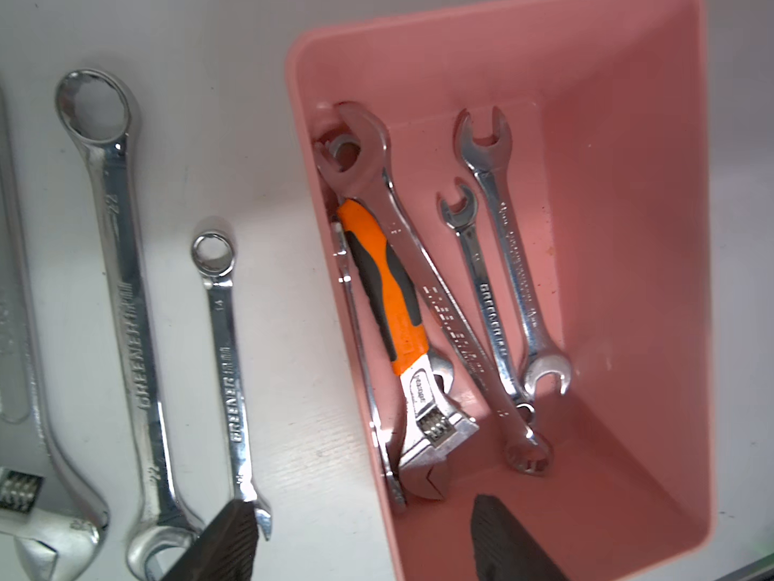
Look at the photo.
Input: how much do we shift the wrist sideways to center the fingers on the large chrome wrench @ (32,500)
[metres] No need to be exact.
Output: It's 0.18 m to the left.
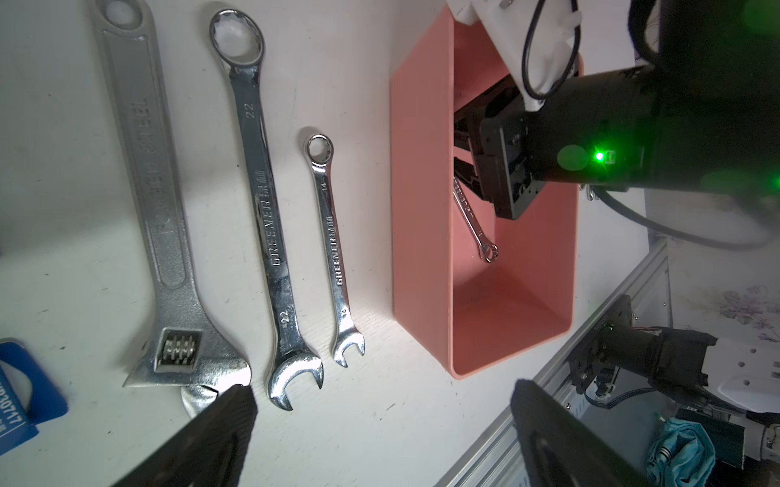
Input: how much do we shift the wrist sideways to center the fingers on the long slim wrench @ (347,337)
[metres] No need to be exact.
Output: It's 0.03 m to the left.
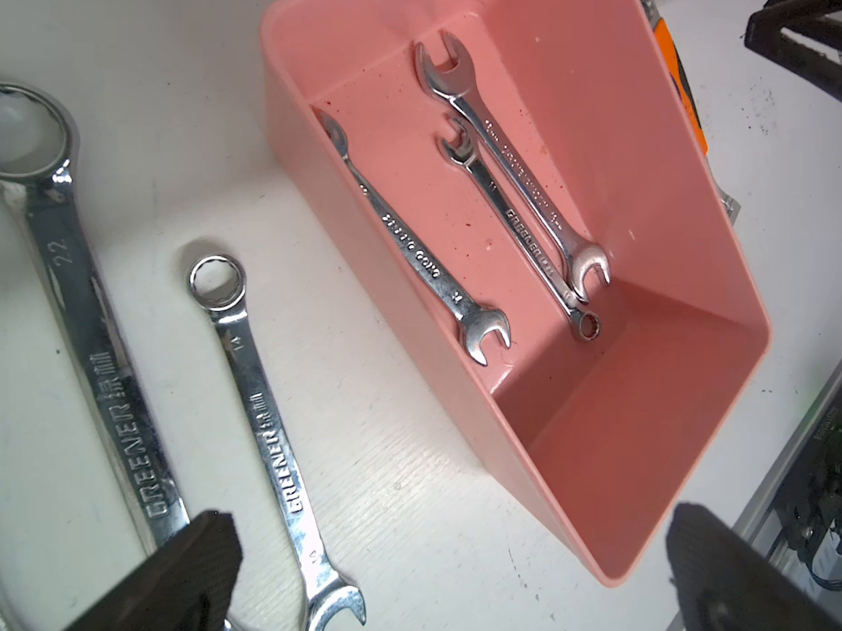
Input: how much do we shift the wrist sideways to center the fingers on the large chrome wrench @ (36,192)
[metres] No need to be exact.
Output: It's 0.15 m to the left.
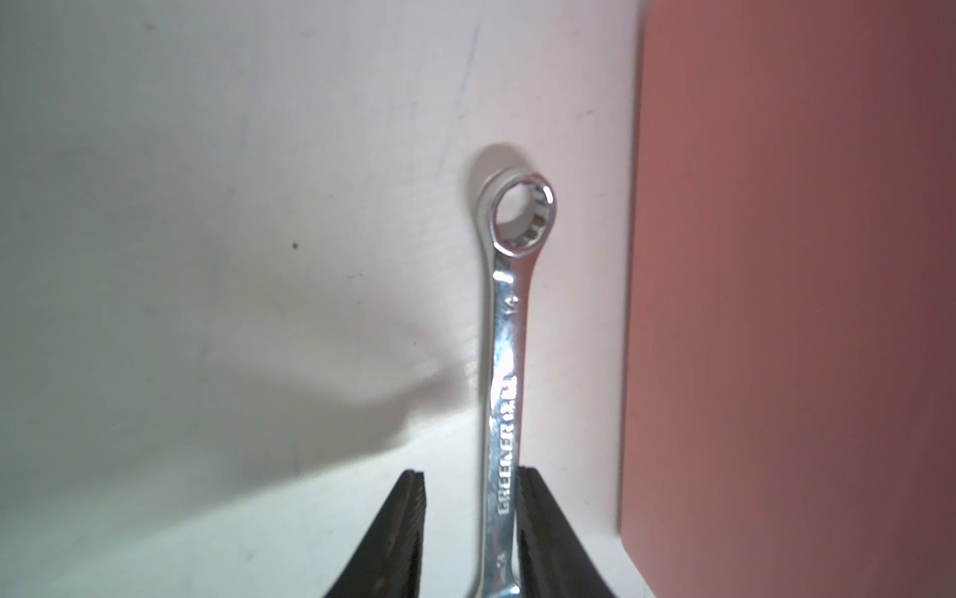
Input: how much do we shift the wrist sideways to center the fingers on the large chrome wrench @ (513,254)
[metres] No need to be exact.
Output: It's 0.01 m to the right.
